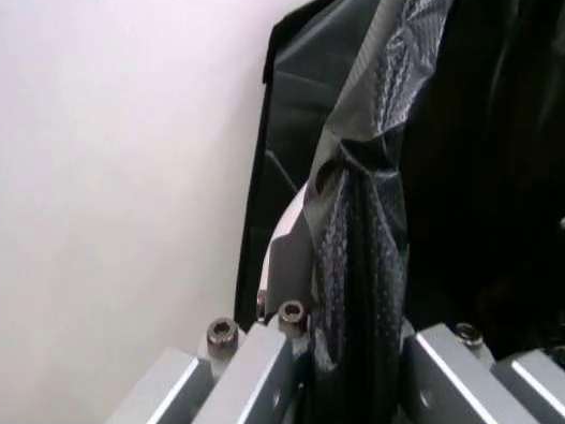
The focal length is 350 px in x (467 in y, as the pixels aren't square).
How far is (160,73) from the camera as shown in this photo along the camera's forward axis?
1.186 ft

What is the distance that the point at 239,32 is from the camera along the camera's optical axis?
1.202 feet

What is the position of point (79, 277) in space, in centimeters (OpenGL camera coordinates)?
(-22.9, -5.6, -39.5)

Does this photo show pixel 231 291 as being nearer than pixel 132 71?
No

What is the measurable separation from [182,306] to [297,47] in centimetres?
26.1

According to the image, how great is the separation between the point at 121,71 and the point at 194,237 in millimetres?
151

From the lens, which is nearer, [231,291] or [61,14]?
[61,14]

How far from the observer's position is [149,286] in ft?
1.356

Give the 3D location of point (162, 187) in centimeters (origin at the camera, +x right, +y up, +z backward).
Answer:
(-13.2, 2.0, -38.9)

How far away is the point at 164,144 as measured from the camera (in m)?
0.379

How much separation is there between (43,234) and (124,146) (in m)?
0.115

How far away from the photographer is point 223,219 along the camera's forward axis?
0.410 meters

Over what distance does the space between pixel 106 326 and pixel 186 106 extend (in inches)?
8.62

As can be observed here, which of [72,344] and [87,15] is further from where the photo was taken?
[72,344]

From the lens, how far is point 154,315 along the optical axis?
16.65 inches

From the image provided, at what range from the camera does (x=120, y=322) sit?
0.417 m

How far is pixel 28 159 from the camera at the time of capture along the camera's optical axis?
14.07 inches
